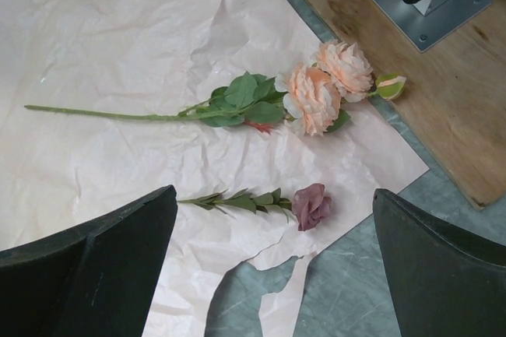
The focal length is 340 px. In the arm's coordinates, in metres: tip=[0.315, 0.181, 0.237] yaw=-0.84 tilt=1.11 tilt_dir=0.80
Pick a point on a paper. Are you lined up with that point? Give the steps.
Paper: at (110, 39)
Where the gripper would land if lowered straight down: (307, 215)
Offset right in the image ≈ -0.261 m
Offset up in the image ≈ 0.233 m
Image right, in the arm's axes = (cos(yaw), sin(yaw)) = (cos(-0.84), sin(-0.84)) = (0.667, -0.745)
Image up, in the arm's axes = (-sin(yaw), cos(yaw)) = (0.745, 0.667)
Move = offset right × image right + offset up × image up = -0.261 × (0.667, -0.745) + 0.233 × (0.745, 0.667) = (-0.001, 0.350) m
New position = tip + move = (0.315, 0.181) + (-0.001, 0.350) = (0.314, 0.531) m
Length of the move = √((-0.001)² + 0.350²) = 0.350 m
Lined up (within 0.02 m)? 0.350 ≥ 0.02, so no
